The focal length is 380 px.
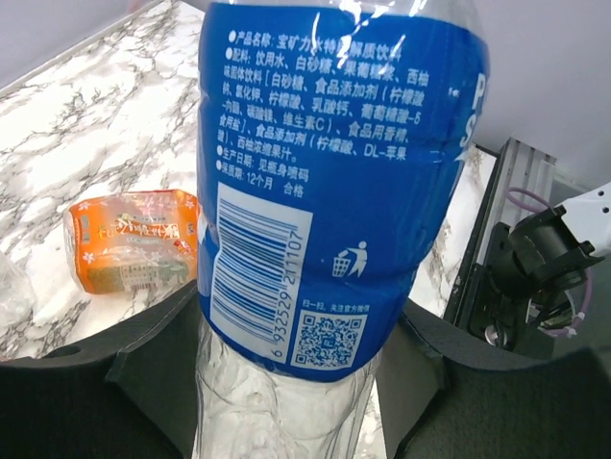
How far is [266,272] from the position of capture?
8.3 centimetres

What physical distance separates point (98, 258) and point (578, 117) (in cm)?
73.5

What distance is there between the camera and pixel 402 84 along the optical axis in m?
0.064

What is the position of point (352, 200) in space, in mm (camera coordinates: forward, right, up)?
(72, 9, 5)

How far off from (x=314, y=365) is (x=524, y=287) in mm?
477

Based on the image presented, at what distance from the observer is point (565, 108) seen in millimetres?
615

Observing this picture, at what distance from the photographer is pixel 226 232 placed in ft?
0.279

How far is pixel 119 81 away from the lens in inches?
24.11

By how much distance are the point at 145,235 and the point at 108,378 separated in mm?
381

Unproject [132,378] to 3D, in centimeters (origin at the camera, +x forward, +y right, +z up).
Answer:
(7.6, -3.6, -3.1)

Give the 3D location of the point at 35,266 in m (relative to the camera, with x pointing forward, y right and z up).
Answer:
(0.436, -0.315, -0.043)

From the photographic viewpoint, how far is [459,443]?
64 mm

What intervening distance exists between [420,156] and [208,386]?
0.297 feet

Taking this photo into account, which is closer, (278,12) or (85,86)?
(278,12)

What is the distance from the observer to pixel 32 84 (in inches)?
22.80

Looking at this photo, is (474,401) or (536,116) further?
(536,116)

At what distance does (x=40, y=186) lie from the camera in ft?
1.610

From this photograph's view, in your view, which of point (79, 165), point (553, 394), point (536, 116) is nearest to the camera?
point (553, 394)

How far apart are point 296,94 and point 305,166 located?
0.042 ft

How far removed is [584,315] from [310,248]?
60.1 centimetres

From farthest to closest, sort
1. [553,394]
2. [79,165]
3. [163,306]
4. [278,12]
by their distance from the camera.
[79,165] > [163,306] > [278,12] > [553,394]

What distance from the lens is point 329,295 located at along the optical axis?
0.271 feet

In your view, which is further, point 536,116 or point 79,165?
point 536,116
